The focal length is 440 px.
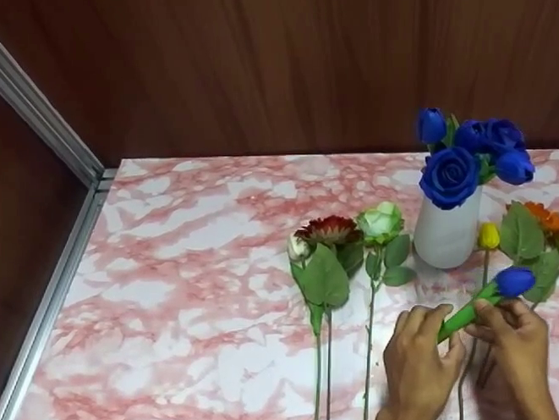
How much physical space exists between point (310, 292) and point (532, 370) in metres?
0.344

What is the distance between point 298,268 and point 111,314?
29.7 centimetres

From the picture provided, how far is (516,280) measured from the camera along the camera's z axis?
18.49 inches

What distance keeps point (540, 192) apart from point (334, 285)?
1.320ft

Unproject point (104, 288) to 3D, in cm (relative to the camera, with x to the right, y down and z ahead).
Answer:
(-27.3, 12.4, 79.1)

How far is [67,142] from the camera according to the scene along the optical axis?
2.897 feet

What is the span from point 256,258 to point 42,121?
424 mm

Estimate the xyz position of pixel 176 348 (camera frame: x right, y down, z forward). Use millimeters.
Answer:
(-146, 203, 707)

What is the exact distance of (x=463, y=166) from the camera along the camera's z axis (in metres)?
0.448

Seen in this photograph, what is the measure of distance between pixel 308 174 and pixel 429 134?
38.9 centimetres

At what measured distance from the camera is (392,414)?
1.501 feet

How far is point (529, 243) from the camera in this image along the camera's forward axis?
2.073 ft

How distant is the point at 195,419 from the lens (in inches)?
25.29

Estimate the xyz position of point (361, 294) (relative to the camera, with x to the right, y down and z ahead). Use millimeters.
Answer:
(127, 131, 684)

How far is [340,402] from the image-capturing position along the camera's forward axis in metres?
0.607

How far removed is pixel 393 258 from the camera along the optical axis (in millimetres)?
700

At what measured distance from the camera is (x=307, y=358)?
0.650 metres
